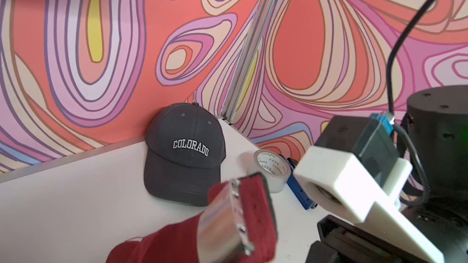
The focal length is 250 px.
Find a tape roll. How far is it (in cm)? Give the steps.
Location: (269, 163)
Opposite edges: (255, 151), (284, 183)
Size in pixels = √((284 - 255)² + (183 - 151)²) = 43 px
Physical size ≈ 9.9 cm
Distance from the camera = focal length × physical size / size in pixels = 250 × 9.9 / 43 = 57.6 cm
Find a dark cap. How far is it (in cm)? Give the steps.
Location: (185, 135)
Opposite edges: (174, 200), (193, 103)
Size in pixels = √((193 - 174)² + (200 - 103)²) = 99 px
Physical size ≈ 20.5 cm
Distance from the camera = focal length × physical size / size in pixels = 250 × 20.5 / 99 = 51.8 cm
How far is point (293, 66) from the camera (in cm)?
72.1
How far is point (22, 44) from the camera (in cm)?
37.9
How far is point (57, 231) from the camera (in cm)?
36.9
